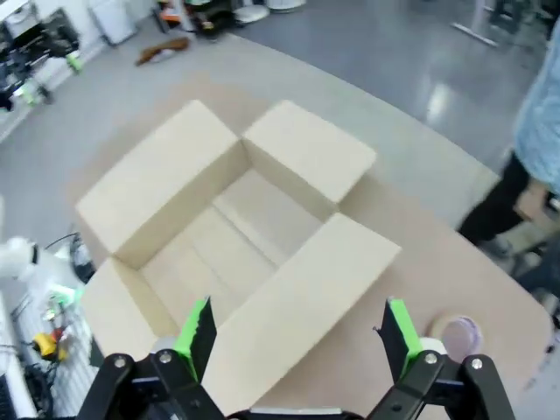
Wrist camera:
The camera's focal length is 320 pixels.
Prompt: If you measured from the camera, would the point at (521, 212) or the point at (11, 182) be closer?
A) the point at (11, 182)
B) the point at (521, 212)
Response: B

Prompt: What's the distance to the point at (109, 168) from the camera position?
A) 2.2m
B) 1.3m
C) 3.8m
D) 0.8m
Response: D

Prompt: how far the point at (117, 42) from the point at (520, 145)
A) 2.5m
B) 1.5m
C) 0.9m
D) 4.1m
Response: D

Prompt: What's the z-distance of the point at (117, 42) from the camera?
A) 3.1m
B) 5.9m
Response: A

